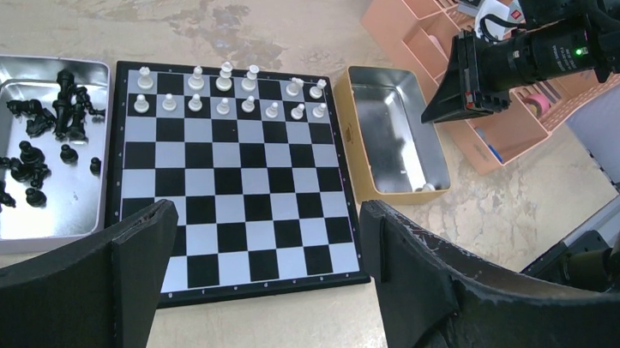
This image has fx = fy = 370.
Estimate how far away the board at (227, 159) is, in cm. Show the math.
Real size ≈ 27.8 cm
Opposite edges: (217, 68), (243, 296)
Size in the image = √((243 - 217)² + (296 - 68)²) = 229 px
Depth = focal length · real size / size in the image = 370 · 27.8 / 229 = 44.9 cm
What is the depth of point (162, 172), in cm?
39.9
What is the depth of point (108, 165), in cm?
38.6
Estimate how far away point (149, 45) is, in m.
0.48
